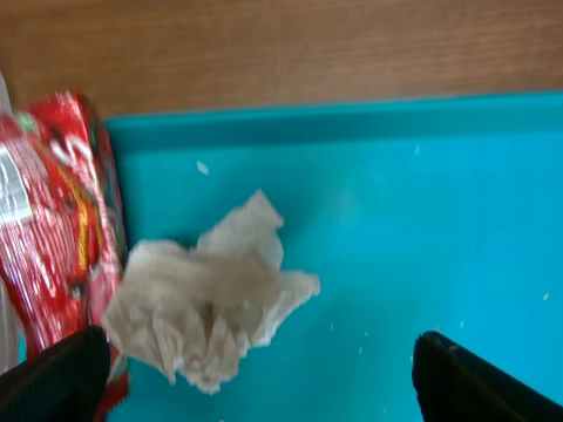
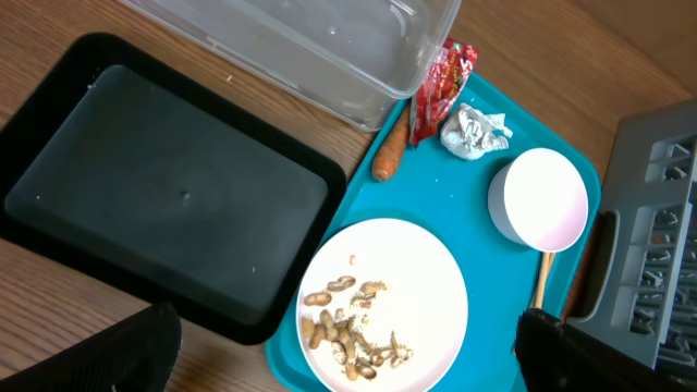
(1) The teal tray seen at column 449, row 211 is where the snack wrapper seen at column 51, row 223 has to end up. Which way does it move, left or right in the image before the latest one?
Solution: right
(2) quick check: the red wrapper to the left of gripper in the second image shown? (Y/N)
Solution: N.
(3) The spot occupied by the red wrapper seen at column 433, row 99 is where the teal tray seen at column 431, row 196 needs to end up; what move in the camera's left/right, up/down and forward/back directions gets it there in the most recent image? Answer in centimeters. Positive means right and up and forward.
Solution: (0.0, 11.1, -1.0)
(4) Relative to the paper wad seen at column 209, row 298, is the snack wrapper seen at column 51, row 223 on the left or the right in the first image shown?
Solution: left
